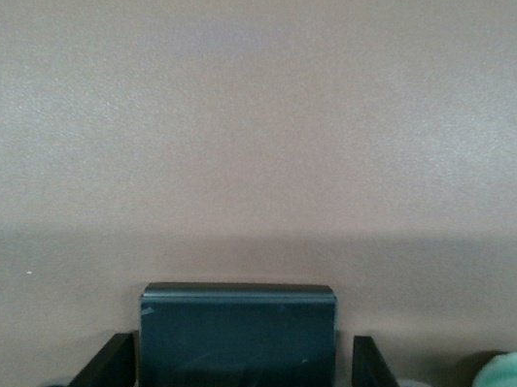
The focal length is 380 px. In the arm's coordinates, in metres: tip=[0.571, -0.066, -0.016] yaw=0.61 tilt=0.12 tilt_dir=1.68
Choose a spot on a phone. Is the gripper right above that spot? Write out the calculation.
Phone: pixel (237, 358)
Going straight down, the gripper lands at: (246, 345)
Error right in the picture ~ -0.003 m
Error up in the picture ~ 0.005 m (measured parallel to the ground, though from here the point appears below the landing spot)
Picture right, in the arm's axes = (cos(yaw), sin(yaw)) = (cos(0.61), sin(0.61)) = (0.820, 0.573)
Picture up, in the arm's axes = (-sin(yaw), cos(yaw)) = (-0.573, 0.820)
Move = error right * picture right + error up * picture up = -0.003 * (0.820, 0.573) + 0.005 * (-0.573, 0.820) = (-0.005, 0.002) m
Target = tip + move = (0.571, -0.066) + (-0.005, 0.002) = (0.566, -0.064) m
Length of the move = sqrt((-0.005)**2 + 0.002**2) = 0.005 m
Lined up (within 0.02 m)? 0.005 < 0.02, so yes
